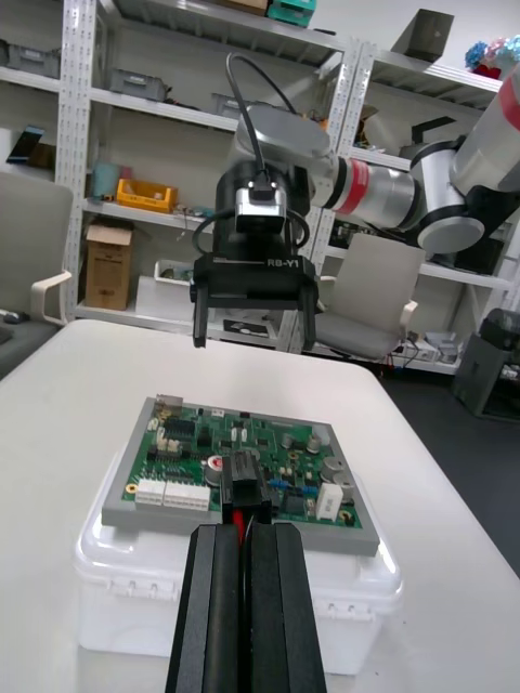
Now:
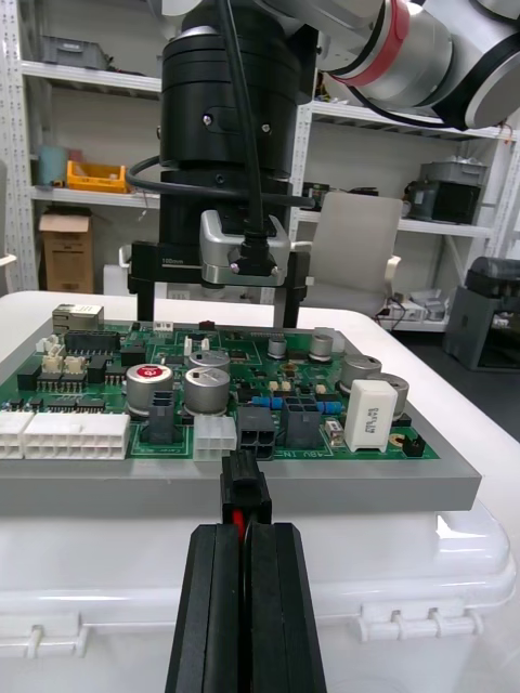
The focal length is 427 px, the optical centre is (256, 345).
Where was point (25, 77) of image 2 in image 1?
[92, 102]
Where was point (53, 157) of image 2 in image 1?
[106, 173]
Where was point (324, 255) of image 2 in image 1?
[345, 292]
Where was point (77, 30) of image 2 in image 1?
[143, 63]
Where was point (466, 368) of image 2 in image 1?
[470, 413]
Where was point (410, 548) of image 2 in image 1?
[342, 572]
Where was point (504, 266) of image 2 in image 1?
[518, 321]
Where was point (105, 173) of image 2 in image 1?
[151, 192]
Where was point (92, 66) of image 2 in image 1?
[153, 98]
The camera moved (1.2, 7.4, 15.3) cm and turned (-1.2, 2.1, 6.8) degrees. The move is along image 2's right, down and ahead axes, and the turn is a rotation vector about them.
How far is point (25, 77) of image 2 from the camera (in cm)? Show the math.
In image 1: (92, 102)
Lens distortion: small
Without the rotation = (92, 102) rotated by (1.2, -2.1, -6.8) degrees = (43, 109)
Parallax in y = 109 - 77 = 32 px
Pixels from centre = 109 - 345 = -236 px
Depth = (focal length * move down - pixels from centre * move ahead) / parallax = (427 * 7.4 - (-236) * 15.3) / 32 = (3159.8 - (-3610.8)) / 32 = 6770.6 / 32 = 211.6 cm
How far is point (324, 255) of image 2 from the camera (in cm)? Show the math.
In image 1: (345, 292)
Lens distortion: small
Without the rotation = (345, 292) rotated by (1.2, -2.1, -6.8) degrees = (322, 274)
Parallax in y = 274 - 255 = 19 px
Pixels from centre = 274 - 345 = -71 px
Depth = (focal length * move down - pixels from centre * move ahead) / parallax = (427 * 7.4 - (-71) * 15.3) / 19 = (3159.8 - (-1086.3)) / 19 = 4246.1 / 19 = 223.5 cm
